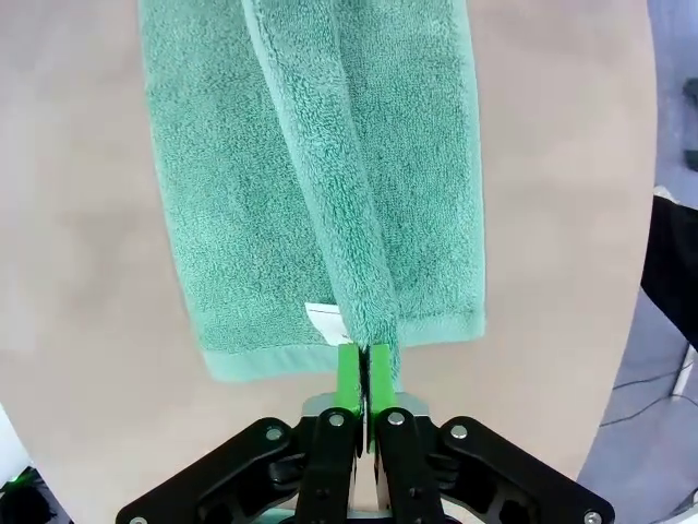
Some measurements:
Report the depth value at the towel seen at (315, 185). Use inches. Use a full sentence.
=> From where the picture was taken, the towel seen at (315, 185) is about 6.8 in away.
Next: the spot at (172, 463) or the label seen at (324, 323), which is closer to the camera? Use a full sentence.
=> Of the label seen at (324, 323) and the spot at (172, 463), the one nearer the lens is the label seen at (324, 323).
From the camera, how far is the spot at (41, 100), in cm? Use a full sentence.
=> The spot at (41, 100) lies at roughly 19.7 cm from the camera.
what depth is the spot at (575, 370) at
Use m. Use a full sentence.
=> In this image, the depth of the spot at (575, 370) is roughly 0.250 m.
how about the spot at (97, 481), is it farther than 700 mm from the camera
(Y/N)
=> N
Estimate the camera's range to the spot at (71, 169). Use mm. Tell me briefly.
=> The spot at (71, 169) is at a depth of 213 mm.
